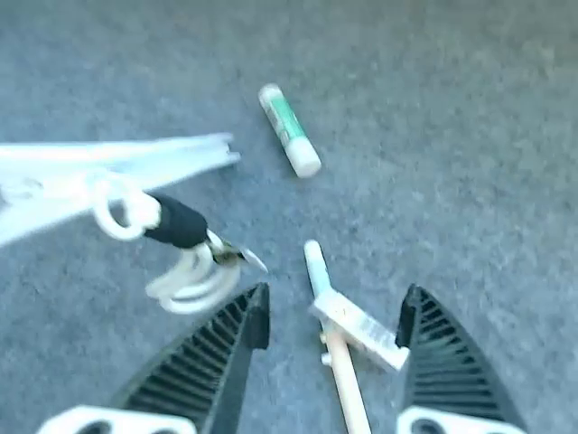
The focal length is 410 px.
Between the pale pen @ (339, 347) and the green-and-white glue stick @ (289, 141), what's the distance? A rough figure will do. 15 centimetres
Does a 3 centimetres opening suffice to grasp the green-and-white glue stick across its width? yes
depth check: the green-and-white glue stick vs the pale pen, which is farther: the green-and-white glue stick
